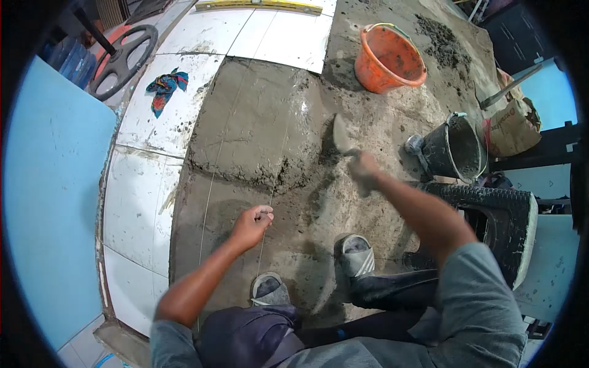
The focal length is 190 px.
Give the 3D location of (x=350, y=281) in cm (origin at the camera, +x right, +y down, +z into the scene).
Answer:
(18.9, 33.5, 58.2)

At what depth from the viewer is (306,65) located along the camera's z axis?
0.566 m

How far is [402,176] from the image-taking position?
2.120 ft

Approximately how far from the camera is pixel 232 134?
0.530m

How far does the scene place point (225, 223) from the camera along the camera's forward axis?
1.813ft

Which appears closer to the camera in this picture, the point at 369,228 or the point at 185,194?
the point at 185,194

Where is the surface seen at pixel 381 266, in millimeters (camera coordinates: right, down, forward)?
(329, 307, 625)

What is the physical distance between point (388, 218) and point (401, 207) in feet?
0.977

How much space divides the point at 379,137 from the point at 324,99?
24.7 centimetres

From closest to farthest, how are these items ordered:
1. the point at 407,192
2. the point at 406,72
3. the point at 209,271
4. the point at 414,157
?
the point at 209,271, the point at 407,192, the point at 406,72, the point at 414,157

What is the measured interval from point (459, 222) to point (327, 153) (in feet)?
1.486

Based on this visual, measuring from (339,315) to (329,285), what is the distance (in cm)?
15.9

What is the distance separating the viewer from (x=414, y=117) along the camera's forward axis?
0.675m

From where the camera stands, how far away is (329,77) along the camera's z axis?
0.623m

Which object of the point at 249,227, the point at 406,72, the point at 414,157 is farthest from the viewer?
the point at 414,157

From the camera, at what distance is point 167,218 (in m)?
0.475

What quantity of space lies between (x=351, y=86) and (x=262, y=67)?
0.340 m

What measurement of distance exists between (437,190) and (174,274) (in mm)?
967

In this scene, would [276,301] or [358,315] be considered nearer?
[276,301]

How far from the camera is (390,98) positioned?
66.0cm

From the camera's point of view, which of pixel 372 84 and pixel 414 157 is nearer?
pixel 372 84

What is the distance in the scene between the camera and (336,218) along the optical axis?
60.5 cm

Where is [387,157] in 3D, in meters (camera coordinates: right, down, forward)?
(0.336, -0.103, 0.638)
